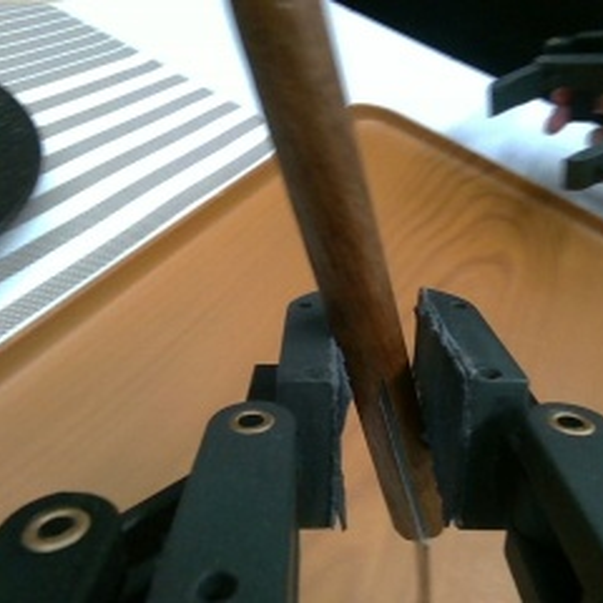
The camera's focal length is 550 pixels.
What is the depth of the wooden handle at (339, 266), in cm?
8.5
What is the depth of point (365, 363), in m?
0.09
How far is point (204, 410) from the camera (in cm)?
21.0
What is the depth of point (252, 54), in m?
0.07
